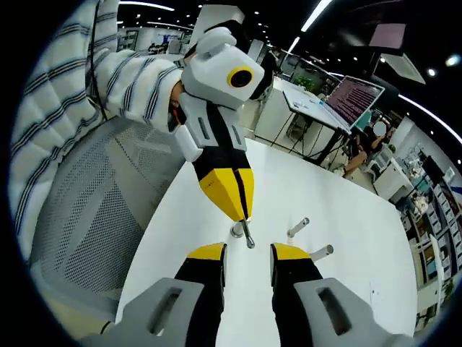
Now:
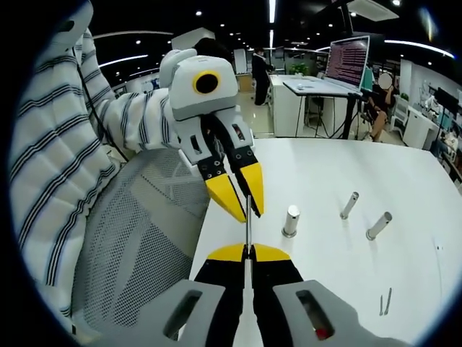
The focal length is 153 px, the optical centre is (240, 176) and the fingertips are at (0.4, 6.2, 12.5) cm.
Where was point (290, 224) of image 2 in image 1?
[240, 226]
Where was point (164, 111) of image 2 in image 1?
[160, 84]
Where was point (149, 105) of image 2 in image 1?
[145, 72]
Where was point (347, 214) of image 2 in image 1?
[294, 234]
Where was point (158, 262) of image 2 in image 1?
[113, 226]
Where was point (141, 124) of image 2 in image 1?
[129, 89]
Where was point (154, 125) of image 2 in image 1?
[142, 95]
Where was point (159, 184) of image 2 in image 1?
[129, 148]
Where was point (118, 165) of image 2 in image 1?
[99, 120]
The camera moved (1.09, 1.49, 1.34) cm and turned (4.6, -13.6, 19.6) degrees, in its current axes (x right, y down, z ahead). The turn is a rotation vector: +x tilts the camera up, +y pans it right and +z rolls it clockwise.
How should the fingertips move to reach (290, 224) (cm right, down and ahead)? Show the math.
In image 1: (240, 226)
Lens distortion: small
Corrected for the turn = (240, 226) rotated by (-4.6, 13.6, -19.6) degrees = (297, 233)
Disparity in y = 233 - 224 = 9 px, too small to triangulate
Depth ~ 21.5 cm
Right of the camera ~ 7.6 cm
Down from the camera ~ 7.1 cm
Offset = (right, down, depth) - fingertips = (7.6, 7.1, 21.5) - (0.4, 6.2, 12.5) = (7.2, 0.9, 9.0) cm
Between the fingers? no
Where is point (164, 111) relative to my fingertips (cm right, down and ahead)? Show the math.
In image 1: (160, 84)
Lens distortion: too large to triangulate
Depth ~ 20.4 cm
Right of the camera ~ -12.0 cm
Down from the camera ~ -10.3 cm
Offset = (right, down, depth) - fingertips = (-12.0, -10.3, 20.4) - (0.4, 6.2, 12.5) = (-12.4, -16.5, 7.9) cm
Between the fingers? no
